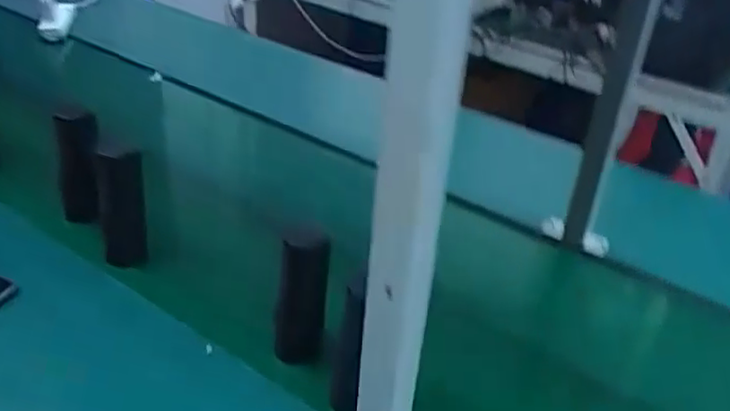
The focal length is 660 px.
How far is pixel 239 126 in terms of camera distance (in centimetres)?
147.0

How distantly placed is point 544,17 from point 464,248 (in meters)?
1.067

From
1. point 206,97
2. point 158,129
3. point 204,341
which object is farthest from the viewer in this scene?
point 158,129

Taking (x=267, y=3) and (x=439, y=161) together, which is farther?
(x=267, y=3)

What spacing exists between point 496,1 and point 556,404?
1.490 metres

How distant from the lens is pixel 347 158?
127.9 centimetres

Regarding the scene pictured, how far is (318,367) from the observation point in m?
0.770

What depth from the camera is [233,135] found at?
150.5 cm

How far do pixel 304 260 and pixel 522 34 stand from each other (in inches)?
58.81

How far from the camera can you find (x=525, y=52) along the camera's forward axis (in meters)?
1.984

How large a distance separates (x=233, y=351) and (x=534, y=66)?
1473 mm

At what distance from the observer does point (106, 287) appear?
89.2 centimetres

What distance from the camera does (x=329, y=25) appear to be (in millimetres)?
2352

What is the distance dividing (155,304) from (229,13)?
2.091 meters

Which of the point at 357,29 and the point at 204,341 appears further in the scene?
the point at 357,29

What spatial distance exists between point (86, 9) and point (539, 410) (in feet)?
5.729

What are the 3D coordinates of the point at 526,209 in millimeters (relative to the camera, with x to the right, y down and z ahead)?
(386, 10, 1549)

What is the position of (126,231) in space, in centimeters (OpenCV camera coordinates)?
(-32.5, 3.5, 91.5)

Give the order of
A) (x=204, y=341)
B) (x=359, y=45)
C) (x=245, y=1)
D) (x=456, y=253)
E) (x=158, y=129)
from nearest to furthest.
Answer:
(x=204, y=341), (x=456, y=253), (x=158, y=129), (x=359, y=45), (x=245, y=1)

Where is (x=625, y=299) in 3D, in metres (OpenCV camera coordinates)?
(0.423, 0.152, 1.050)

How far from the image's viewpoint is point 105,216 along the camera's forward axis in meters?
0.927

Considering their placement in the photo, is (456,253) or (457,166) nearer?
(456,253)

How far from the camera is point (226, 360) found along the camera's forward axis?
0.792m
